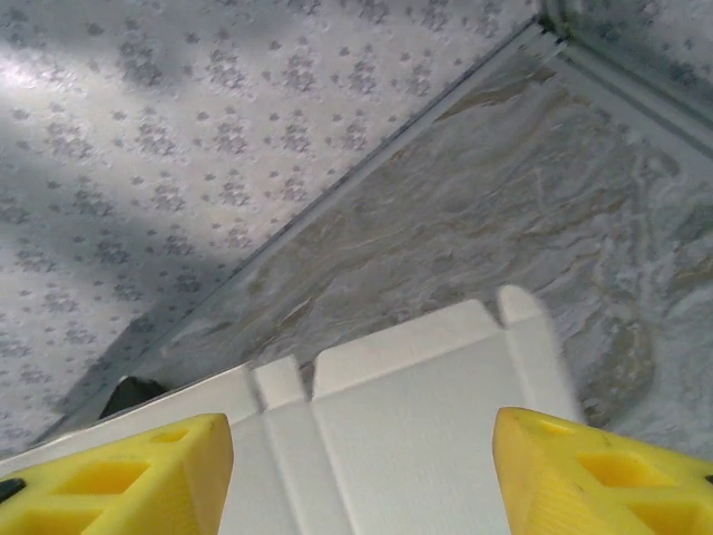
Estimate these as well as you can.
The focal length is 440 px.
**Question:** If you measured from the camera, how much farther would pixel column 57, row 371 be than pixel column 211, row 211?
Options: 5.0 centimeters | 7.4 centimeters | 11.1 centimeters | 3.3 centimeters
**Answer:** 11.1 centimeters

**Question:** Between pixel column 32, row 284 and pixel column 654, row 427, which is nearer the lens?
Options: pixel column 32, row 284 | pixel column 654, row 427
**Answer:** pixel column 654, row 427

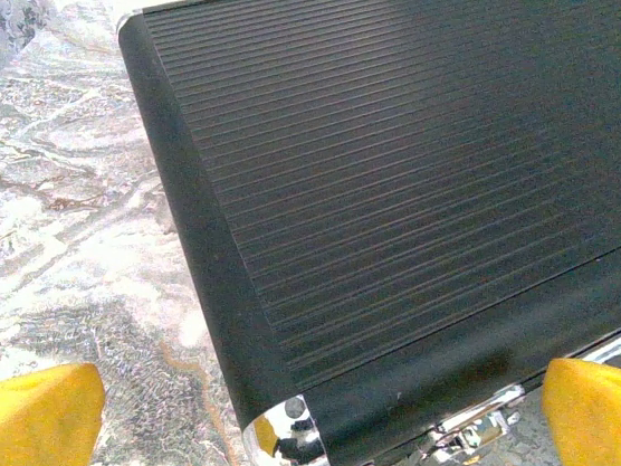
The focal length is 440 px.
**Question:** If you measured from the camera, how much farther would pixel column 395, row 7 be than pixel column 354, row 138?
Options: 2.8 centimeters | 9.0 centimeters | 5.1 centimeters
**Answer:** 5.1 centimeters

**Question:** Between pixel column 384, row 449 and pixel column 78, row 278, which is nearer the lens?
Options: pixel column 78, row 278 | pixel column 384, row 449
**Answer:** pixel column 384, row 449

